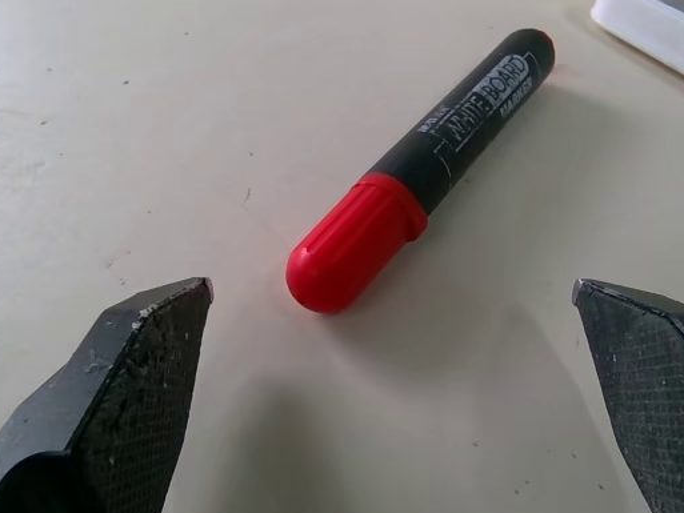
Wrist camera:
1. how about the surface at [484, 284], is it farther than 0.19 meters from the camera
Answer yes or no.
No
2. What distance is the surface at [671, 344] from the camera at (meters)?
That's 0.072 meters.
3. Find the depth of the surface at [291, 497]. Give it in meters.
Roughly 0.095 meters from the viewpoint.
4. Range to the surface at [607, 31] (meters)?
It's about 0.211 meters away.
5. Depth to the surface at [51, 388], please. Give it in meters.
Looks like 0.062 meters.
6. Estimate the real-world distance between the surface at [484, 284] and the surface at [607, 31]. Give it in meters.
approx 0.148 meters
